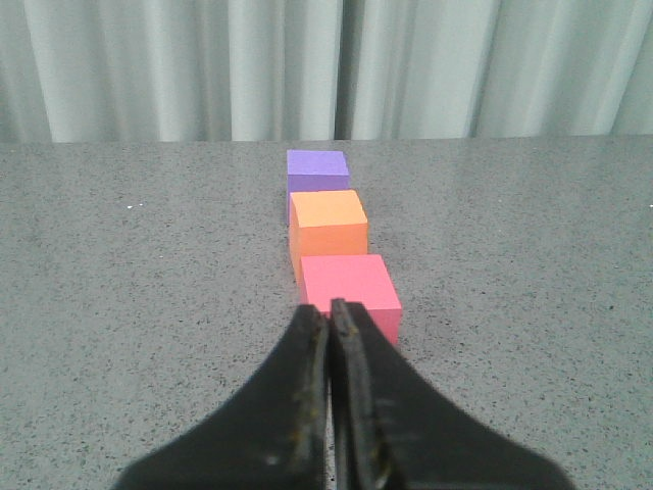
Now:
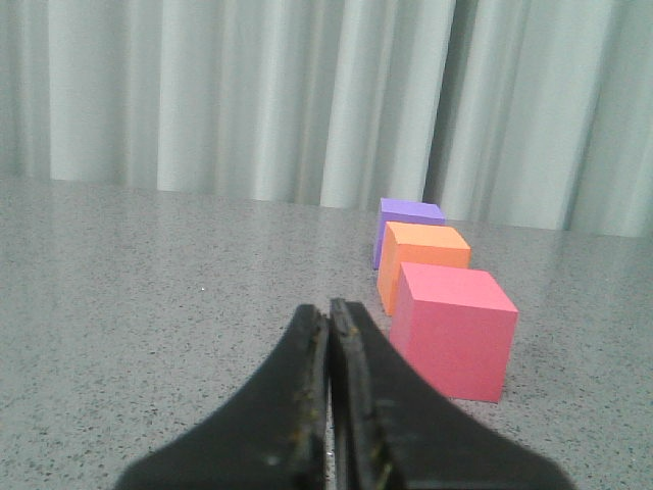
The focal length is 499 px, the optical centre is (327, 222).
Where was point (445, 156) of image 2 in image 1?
[353, 76]
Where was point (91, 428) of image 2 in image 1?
[31, 479]
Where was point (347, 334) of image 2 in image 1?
on the gripper
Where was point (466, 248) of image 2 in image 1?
[365, 221]
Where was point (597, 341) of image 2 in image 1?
[481, 283]
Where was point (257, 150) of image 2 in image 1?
[155, 90]
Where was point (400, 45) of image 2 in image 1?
out of view
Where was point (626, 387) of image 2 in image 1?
[499, 333]
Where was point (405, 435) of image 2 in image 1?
on the gripper
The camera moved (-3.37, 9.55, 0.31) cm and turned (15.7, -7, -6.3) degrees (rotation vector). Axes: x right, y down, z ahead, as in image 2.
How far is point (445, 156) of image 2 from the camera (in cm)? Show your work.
In image 1: (353, 76)
Lens distortion: small
Without the rotation = (353, 76) rotated by (-15.7, 7, 6.3) degrees = (421, 222)
Shift in y = 222 − 156 = 66 px
Pixels from centre = 222 − 222 = 0 px
Depth = (focal length × move down − pixels from centre × move ahead) / shift = (499 × 9.55 − 0 × 0.31) / 66 = (4765.45 − 0) / 66 = 4765.45 / 66 = 72.2 cm
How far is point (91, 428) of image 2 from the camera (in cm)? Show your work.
In image 1: (31, 479)
Lens distortion: small
Without the rotation = (31, 479) rotated by (-15.7, 7, 6.3) degrees = (25, 618)
Shift in y = 618 − 428 = 190 px
Pixels from centre = 618 − 222 = 396 px
Depth = (focal length × move down − pixels from centre × move ahead) / shift = (499 × 9.55 − 396 × 0.31) / 190 = (4765.45 − 122.76) / 190 = 4642.69 / 190 = 24.4 cm
